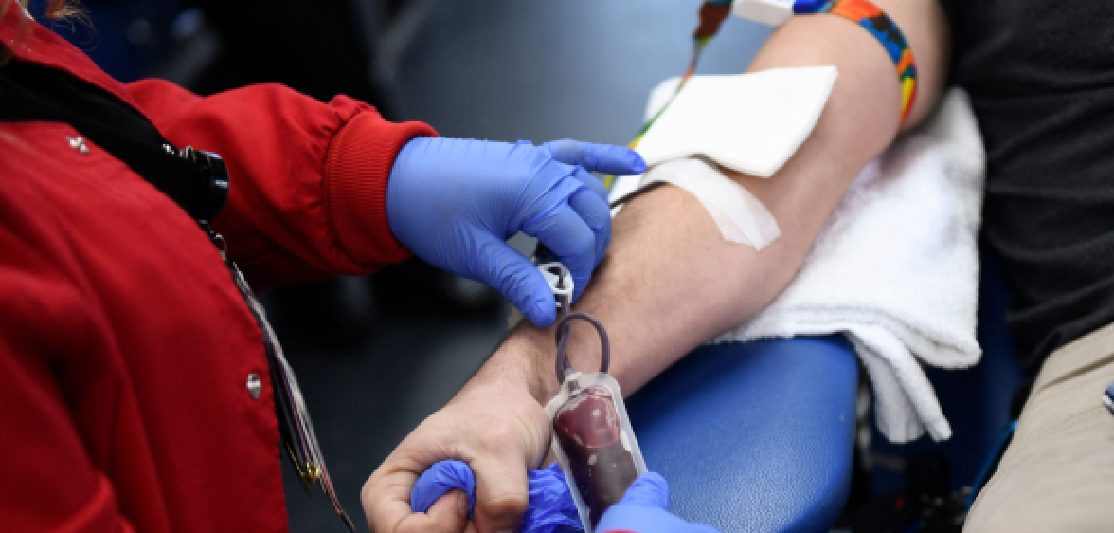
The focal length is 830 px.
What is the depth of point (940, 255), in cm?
61.4
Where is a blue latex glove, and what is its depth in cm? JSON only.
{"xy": [504, 203], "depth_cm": 57.8}
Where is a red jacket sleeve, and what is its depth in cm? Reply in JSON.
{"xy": [290, 175], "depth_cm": 57.6}
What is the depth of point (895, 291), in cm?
58.2
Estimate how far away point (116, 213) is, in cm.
41.7
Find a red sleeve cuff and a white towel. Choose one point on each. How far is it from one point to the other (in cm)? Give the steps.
Red sleeve cuff: pixel (366, 184), depth ≈ 58.5 cm
White towel: pixel (897, 272), depth ≈ 59.6 cm
Gap across the image ≈ 38.4 cm
Depth gap = 59.6 − 58.5 = 1.1 cm
Total distance = √(gap across the image² + depth gap²) = √(38.4² + 1.1²) = 38.4 cm
